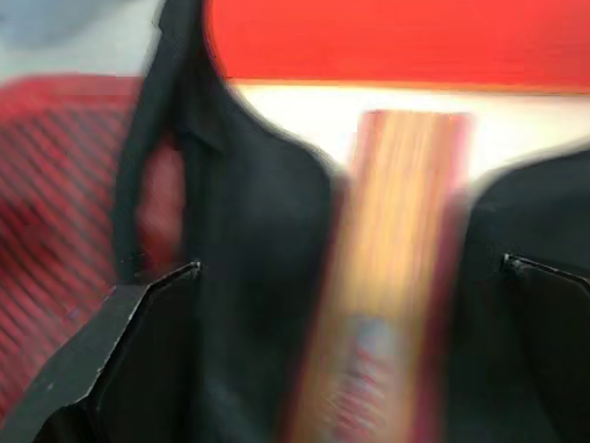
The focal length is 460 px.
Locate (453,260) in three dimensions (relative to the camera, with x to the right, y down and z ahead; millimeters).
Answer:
(36, 9, 104)

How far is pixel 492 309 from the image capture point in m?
0.095

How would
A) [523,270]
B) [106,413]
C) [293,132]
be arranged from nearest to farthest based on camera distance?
[106,413] → [523,270] → [293,132]

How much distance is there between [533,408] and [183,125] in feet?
0.361

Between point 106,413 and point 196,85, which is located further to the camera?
point 196,85

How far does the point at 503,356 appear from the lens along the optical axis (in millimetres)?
90

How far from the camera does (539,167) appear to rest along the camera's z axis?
0.390 ft

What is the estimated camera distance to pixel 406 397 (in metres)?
0.097

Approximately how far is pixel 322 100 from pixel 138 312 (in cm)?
9.0

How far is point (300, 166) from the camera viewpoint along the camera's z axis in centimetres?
12.7

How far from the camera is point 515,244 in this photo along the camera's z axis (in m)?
0.106

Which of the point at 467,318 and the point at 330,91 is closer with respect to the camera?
the point at 467,318

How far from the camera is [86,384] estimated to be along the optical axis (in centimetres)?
5.9

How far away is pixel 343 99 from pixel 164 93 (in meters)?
0.053

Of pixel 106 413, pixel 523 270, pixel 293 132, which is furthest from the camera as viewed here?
pixel 293 132

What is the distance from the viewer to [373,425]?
3.80 inches

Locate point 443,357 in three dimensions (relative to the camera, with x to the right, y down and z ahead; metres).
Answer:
(0.033, 0.030, 0.100)

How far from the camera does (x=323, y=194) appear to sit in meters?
0.122

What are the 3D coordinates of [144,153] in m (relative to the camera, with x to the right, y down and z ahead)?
(-0.043, -0.020, 0.132)

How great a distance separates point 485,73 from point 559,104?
0.071 ft

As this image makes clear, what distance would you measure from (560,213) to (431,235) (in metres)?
0.030
